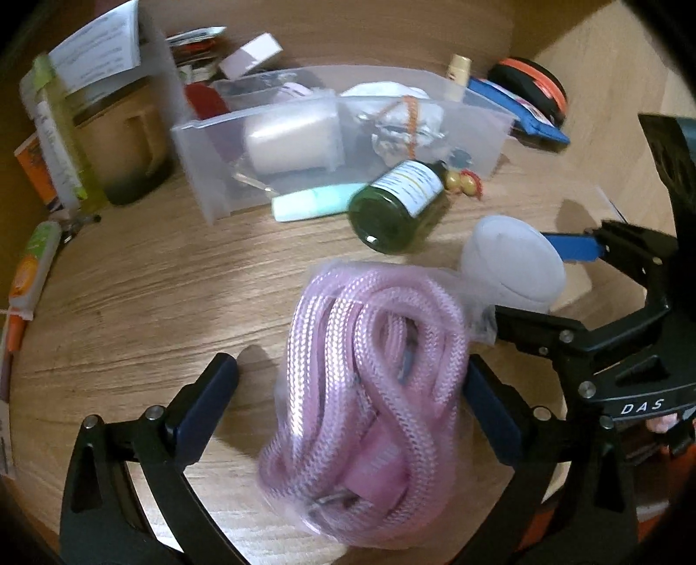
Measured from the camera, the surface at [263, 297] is 0.137 meters away.
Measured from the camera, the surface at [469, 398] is 0.093 meters away.
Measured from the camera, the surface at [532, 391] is 0.106 meters away.
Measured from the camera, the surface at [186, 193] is 0.196 meters away.
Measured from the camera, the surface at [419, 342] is 0.100 meters away.
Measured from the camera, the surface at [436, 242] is 0.165 meters away.
